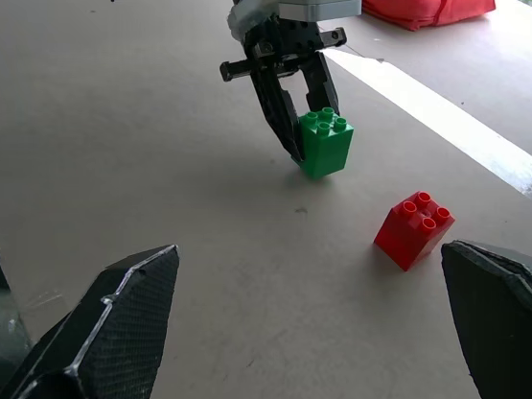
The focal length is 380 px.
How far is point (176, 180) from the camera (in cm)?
27.9
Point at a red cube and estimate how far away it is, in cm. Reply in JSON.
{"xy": [417, 222], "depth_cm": 22.7}
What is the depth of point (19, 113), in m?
0.307
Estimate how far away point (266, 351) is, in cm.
20.6
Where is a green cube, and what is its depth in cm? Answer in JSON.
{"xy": [326, 131], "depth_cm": 26.3}
